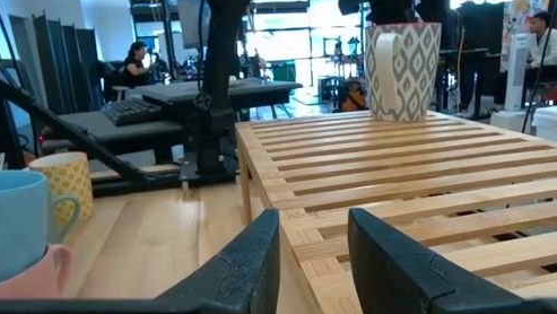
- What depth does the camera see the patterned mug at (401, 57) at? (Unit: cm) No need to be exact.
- About 41 cm.
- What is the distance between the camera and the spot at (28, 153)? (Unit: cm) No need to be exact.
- About 74 cm.
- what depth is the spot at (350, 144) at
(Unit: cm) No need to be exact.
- About 33 cm.
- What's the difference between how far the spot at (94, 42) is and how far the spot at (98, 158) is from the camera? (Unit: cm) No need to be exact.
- About 438 cm.
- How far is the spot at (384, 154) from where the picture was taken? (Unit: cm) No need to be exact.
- About 30 cm.
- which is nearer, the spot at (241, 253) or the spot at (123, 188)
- The spot at (241, 253).
